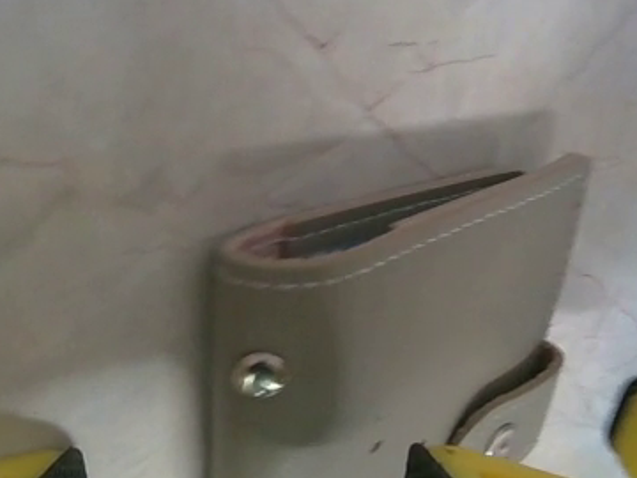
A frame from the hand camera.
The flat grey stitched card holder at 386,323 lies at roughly 4 inches from the camera.
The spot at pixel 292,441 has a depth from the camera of 4 inches.
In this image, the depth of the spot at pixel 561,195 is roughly 5 inches.
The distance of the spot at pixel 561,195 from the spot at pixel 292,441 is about 3 inches.
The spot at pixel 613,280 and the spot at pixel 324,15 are 6 inches apart.
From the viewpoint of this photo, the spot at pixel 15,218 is 3 inches away.
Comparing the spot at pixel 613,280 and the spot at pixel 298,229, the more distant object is the spot at pixel 613,280.
